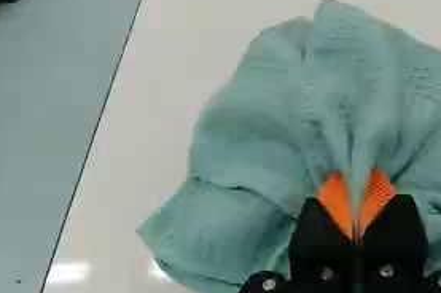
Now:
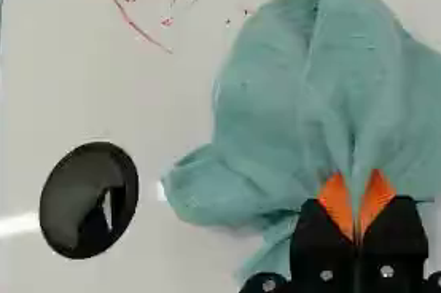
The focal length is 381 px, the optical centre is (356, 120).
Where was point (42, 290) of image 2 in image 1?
out of view
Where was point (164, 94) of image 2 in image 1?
out of view
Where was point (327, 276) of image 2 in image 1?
on the gripper
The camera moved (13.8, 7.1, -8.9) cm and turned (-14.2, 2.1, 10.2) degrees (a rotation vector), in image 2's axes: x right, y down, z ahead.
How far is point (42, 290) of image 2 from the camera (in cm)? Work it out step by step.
Match in image 1: out of view, so can't triangulate
Depth by eye ≈ 25.8 cm
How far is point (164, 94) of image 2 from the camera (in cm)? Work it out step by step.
Match in image 1: out of view, so can't triangulate
Depth by eye ≈ 29.7 cm
